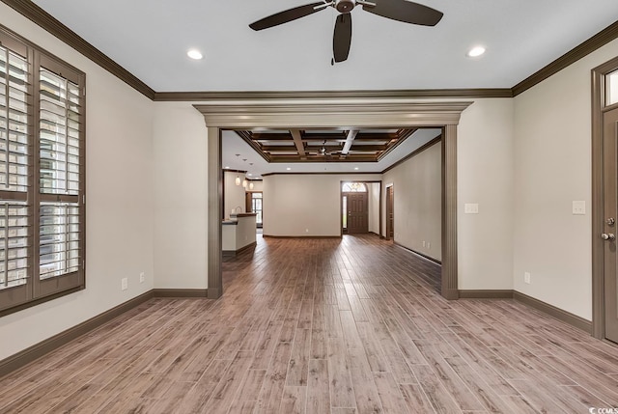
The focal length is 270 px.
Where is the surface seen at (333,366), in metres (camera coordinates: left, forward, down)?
(-0.19, 2.06, 1.22)

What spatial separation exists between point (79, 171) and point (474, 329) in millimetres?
4111

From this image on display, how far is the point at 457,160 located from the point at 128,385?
4094mm

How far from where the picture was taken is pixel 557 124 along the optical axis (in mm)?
2930

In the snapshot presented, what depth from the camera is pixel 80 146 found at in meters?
2.54

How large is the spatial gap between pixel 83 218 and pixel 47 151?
66cm

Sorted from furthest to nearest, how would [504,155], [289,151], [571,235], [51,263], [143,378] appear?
[289,151], [504,155], [571,235], [51,263], [143,378]

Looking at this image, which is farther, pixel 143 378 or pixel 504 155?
pixel 504 155

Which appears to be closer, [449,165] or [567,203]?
[567,203]

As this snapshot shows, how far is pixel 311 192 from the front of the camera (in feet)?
34.9

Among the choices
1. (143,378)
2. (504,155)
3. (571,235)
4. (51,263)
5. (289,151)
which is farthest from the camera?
(289,151)

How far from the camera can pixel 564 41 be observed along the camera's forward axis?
2570 millimetres

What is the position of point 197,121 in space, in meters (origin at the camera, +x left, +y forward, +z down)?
(1.52, 3.66, -1.17)

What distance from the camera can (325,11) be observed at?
219cm

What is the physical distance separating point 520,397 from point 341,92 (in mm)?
3437

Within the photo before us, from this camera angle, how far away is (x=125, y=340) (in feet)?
8.16

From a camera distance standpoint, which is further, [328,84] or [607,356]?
[328,84]

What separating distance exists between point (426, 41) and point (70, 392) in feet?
13.0

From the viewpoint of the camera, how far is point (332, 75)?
10.5 feet

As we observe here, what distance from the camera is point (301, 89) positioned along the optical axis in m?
3.56

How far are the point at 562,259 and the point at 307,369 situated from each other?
2913 millimetres

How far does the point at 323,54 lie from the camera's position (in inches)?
109

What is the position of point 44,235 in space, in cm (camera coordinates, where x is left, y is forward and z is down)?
(217, 221, 24)
